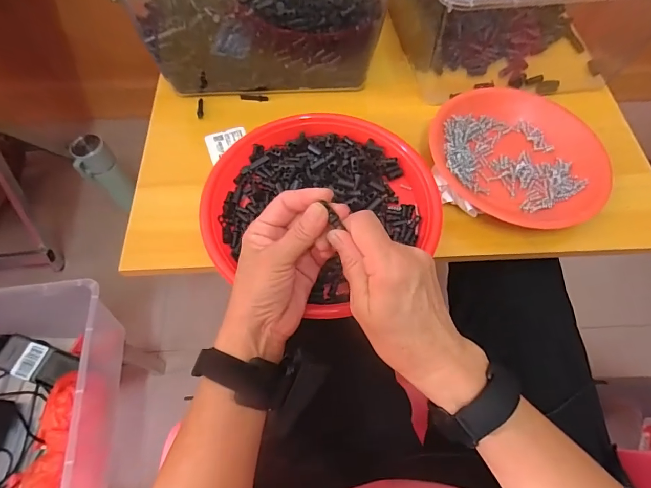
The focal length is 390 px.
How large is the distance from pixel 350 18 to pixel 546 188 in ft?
0.945

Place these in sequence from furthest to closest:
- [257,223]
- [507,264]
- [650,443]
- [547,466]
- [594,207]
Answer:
[650,443] → [507,264] → [594,207] → [257,223] → [547,466]

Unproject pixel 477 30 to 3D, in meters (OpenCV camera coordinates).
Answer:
(0.208, -0.293, 0.538)

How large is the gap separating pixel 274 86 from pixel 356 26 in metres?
0.131

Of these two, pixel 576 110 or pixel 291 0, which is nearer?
pixel 291 0

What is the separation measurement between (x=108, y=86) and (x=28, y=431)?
3.376ft

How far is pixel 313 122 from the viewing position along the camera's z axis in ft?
1.537

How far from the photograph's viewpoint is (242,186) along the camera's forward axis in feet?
1.427

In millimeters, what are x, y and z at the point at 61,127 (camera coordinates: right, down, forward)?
(-850, -377, 1261)

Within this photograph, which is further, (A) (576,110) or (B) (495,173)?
(A) (576,110)

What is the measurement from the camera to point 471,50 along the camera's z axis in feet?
1.728

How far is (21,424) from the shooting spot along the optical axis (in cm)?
59.2

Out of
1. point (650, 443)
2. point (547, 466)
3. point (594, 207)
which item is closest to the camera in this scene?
point (547, 466)

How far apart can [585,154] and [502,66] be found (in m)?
0.173

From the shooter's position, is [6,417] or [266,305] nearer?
[266,305]

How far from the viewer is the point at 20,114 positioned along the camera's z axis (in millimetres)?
1117

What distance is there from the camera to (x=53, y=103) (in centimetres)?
121.7

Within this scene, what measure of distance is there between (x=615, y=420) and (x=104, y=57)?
1526 millimetres

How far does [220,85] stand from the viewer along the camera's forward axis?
50.7 cm

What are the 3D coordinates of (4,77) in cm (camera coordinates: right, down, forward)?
(-85.9, -44.6, 104.9)

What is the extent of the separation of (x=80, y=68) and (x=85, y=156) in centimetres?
48.0

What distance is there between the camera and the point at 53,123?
4.047 ft

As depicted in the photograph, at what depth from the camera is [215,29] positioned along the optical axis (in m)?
0.425
